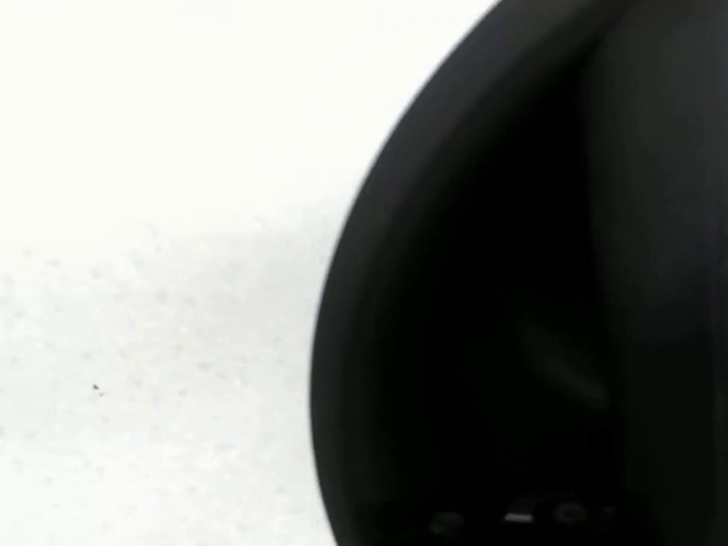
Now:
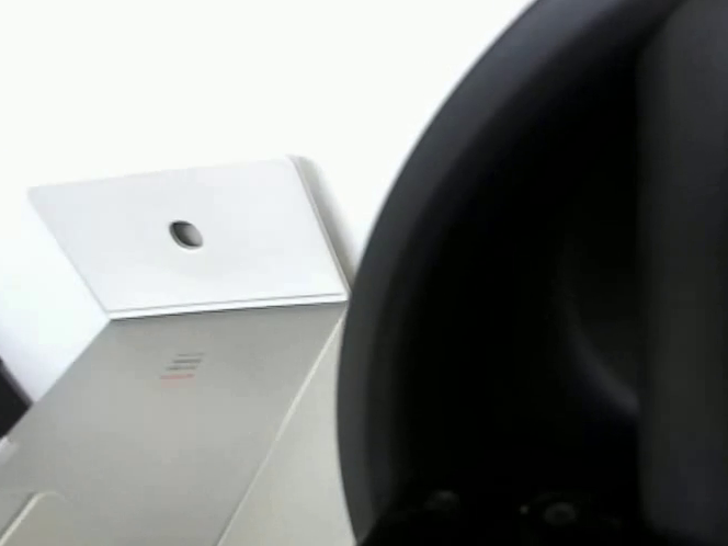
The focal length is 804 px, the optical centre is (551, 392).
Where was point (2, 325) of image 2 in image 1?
out of view
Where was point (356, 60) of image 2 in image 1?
out of view
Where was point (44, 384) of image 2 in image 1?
out of view
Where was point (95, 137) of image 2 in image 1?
out of view
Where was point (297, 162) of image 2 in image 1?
out of view
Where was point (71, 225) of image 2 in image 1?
out of view
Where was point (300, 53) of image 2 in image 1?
out of view
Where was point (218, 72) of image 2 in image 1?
out of view
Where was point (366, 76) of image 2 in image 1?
out of view
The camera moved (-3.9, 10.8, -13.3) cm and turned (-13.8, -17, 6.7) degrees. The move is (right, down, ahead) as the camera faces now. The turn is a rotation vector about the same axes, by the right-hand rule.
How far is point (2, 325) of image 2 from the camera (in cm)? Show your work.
In image 1: out of view, so can't triangulate
Depth by eye ≈ 60.4 cm
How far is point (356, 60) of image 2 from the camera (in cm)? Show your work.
In image 1: out of view, so can't triangulate
Depth by eye ≈ 43.2 cm
